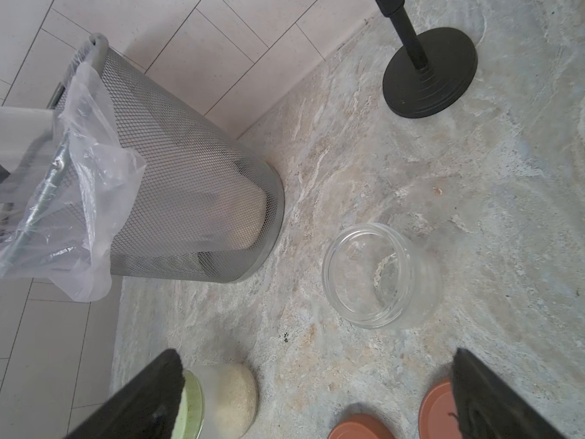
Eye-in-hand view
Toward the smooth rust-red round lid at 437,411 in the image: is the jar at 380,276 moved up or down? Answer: Down.
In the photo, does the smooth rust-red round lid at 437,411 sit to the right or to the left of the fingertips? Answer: Right.
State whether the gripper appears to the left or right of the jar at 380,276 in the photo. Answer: Left.
